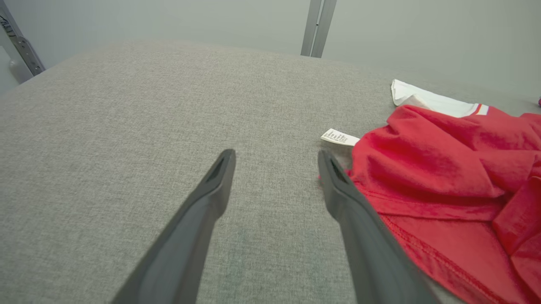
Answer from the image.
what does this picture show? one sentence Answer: A wrist camera view of an open gripper over a grey fabric-like surface, with a crumpled red cloth item lying on the right.
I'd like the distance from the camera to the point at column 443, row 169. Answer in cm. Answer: 15.9cm
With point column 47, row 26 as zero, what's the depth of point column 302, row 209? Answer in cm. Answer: -50.0cm
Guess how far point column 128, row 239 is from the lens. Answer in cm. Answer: 13.5cm
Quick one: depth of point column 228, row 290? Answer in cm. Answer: 12.4cm
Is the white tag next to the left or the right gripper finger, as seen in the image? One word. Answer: Right
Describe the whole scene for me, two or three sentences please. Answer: A rumpled red fabric item with a white tag sticking out lies on the right side of a grey textured surface, with a white piece with a red stripe at its far edge. Two dark gripper fingers reach in from the bottom, with nothing held between them. Behind the surface are pale panels with a metallic strip between them.
